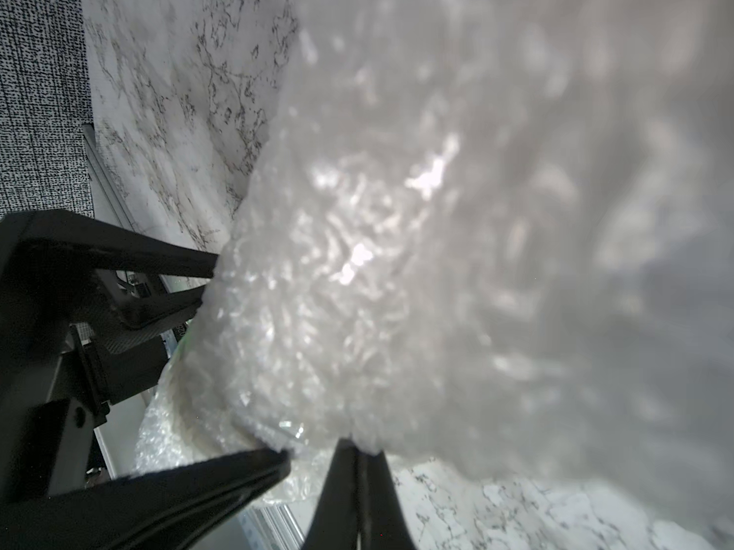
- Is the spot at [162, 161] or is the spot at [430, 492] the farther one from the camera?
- the spot at [162, 161]
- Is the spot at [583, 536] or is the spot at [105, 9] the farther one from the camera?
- the spot at [105, 9]
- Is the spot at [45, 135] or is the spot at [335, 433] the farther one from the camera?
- the spot at [45, 135]
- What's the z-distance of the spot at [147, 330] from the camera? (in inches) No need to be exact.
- 6 in
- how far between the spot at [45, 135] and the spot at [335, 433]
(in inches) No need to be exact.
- 22 in
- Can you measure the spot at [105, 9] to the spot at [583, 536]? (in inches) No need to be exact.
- 18 in
